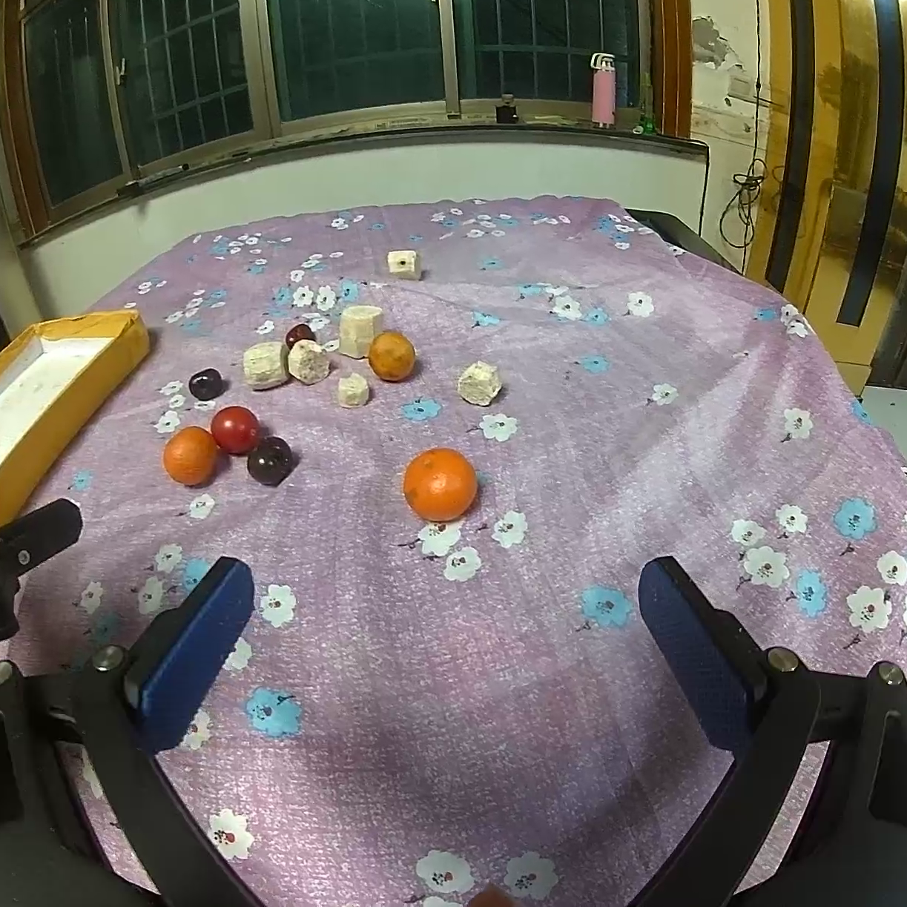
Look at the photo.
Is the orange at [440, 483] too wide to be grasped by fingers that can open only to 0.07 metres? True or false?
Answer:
False
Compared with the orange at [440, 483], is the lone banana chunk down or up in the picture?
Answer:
Up
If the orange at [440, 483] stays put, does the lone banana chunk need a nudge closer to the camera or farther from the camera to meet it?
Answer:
Closer
